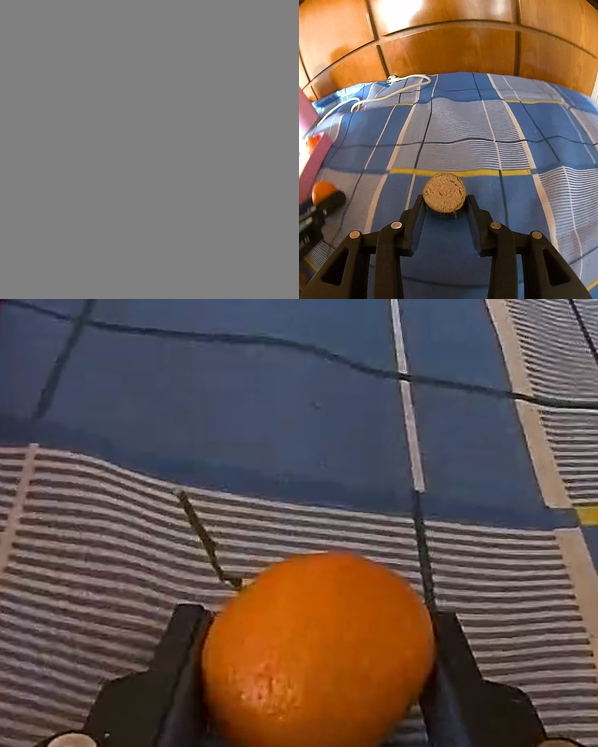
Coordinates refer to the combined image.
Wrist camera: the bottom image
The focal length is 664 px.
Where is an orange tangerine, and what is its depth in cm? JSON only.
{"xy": [316, 664], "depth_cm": 9.2}
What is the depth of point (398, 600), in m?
0.10
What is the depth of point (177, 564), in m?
0.13
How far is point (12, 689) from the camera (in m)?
0.10
